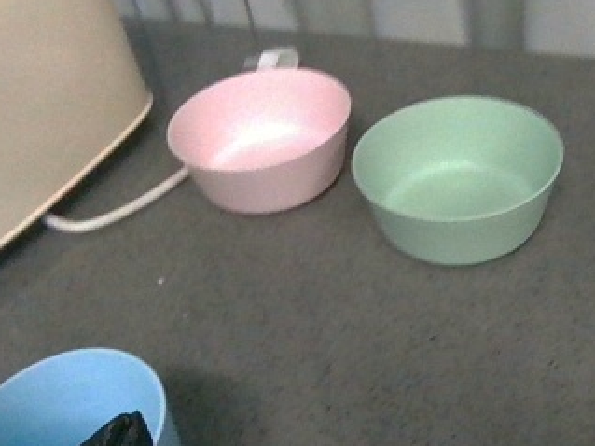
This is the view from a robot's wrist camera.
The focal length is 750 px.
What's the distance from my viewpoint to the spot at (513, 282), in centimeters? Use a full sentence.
From where the picture was taken, the spot at (513, 282) is about 39.0 cm away.
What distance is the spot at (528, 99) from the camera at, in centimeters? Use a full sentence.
From where the picture was taken, the spot at (528, 99) is about 52.5 cm away.
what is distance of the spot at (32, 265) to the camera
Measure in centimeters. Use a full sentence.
The range from the camera to the spot at (32, 265) is 47.8 cm.
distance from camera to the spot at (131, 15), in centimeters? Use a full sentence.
Looking through the camera, the spot at (131, 15) is about 76.4 cm away.
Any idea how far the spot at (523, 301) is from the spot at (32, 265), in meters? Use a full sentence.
The direct distance between the spot at (523, 301) and the spot at (32, 265) works out to 0.299 m.
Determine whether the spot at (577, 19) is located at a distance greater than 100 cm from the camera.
No.
